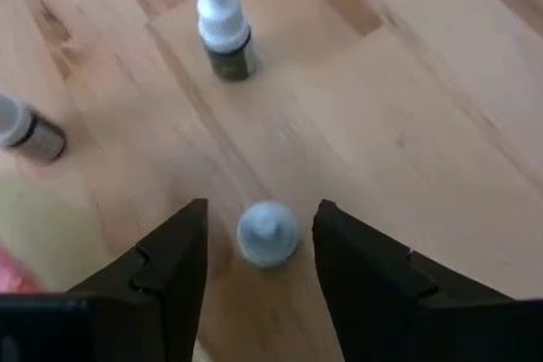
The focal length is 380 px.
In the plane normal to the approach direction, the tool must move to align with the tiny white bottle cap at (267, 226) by 0.2 cm right and 1.2 cm down.
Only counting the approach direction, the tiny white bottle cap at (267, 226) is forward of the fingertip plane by 1.6 cm.
